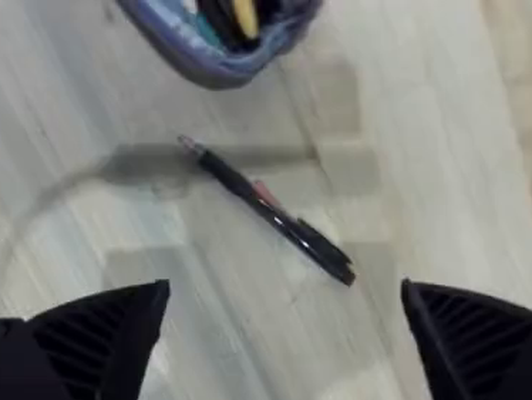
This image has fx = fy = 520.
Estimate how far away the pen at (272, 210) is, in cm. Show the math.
Actual size: about 14.3 cm
Edges: (184, 136), (354, 278)
Size in pixels = sqrt((354 - 184)^2 + (278 - 136)^2) = 222 px
Distance from the camera = focal length * actual size / size in pixels = 520 * 14.3 / 222 = 33.5 cm
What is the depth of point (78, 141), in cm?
30.3
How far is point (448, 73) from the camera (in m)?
0.33
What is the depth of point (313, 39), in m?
0.31
